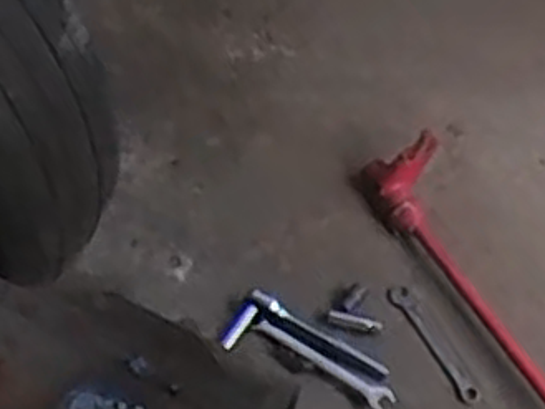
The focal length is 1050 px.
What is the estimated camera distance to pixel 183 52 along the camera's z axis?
1.489m

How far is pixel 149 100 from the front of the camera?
142.0 centimetres

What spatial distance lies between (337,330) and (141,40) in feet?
1.667

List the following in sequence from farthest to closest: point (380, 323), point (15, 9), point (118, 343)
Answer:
point (380, 323)
point (15, 9)
point (118, 343)

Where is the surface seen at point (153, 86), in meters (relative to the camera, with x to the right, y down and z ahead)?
(-0.162, -0.160, 1.432)

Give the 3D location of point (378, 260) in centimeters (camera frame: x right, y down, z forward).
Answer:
(13.0, 6.9, 129.3)

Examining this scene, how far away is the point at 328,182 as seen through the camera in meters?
1.355

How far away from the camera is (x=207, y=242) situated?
128.2cm

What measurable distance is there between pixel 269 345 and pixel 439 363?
19.7 centimetres

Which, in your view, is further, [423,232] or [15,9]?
[423,232]

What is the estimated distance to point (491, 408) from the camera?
1.190 meters

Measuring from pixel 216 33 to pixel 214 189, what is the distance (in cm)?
29.2

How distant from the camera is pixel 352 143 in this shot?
1.393m

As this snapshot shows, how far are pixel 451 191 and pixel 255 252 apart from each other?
273mm

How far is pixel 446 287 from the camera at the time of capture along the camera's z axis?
4.224ft

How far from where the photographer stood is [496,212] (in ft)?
4.465

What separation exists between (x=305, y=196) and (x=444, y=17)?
1.404 ft

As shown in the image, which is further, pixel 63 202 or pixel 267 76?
pixel 267 76

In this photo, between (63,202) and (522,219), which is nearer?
(63,202)

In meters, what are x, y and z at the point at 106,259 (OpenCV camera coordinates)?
(-0.196, 0.065, 1.252)

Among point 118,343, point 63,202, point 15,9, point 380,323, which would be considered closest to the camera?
point 118,343

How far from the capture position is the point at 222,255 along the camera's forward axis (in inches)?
50.22

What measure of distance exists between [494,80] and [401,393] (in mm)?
534
